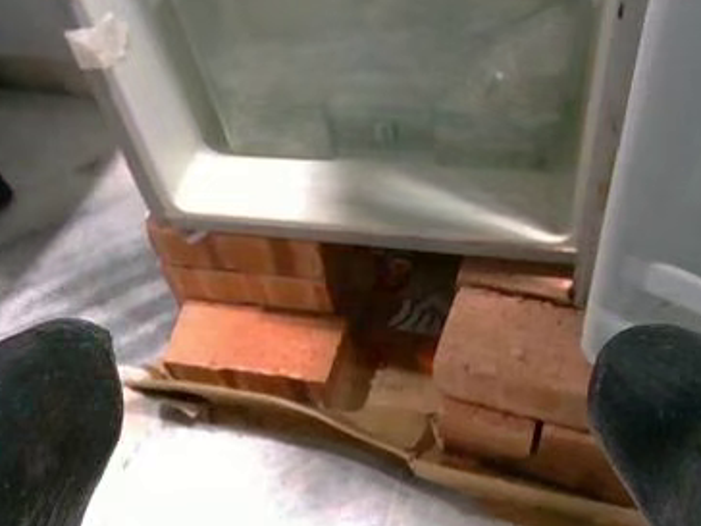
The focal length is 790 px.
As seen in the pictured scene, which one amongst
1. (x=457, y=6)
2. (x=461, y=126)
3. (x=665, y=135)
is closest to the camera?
(x=665, y=135)

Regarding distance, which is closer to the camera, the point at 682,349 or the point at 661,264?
the point at 682,349

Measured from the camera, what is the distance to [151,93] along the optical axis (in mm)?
722

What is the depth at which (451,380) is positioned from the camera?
28.46 inches

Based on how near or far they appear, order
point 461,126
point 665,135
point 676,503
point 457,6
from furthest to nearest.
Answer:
point 461,126 > point 457,6 > point 665,135 > point 676,503

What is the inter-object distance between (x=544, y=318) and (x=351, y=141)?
252 millimetres

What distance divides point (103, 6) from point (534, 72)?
14.01 inches

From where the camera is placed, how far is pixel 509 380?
0.696 meters

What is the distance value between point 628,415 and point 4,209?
123.4 centimetres

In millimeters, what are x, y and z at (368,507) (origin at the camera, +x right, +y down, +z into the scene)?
(19, 259, 820)

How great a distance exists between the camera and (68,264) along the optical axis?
109.5cm

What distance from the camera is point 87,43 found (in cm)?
63.7

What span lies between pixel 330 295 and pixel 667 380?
0.795 m

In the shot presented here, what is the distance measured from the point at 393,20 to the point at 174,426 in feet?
1.714

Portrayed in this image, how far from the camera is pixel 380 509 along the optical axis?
0.817m

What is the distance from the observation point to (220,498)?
845 millimetres

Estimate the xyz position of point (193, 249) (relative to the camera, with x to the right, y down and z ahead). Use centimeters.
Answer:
(-17.3, -1.4, 86.5)

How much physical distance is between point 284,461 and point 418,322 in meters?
0.230

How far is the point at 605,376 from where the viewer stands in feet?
0.322

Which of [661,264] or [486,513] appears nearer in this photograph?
[661,264]

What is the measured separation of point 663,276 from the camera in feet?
1.591

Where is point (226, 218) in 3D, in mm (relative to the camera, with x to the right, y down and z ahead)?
(-124, -44, 786)
